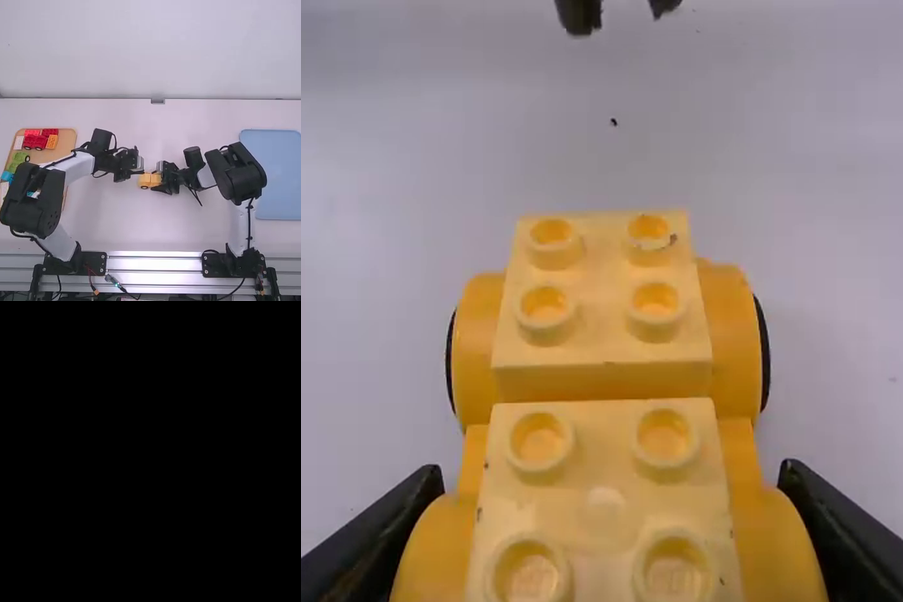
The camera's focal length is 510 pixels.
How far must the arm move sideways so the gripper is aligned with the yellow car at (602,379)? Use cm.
0.2 centimeters left
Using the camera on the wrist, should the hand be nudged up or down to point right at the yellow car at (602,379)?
Up
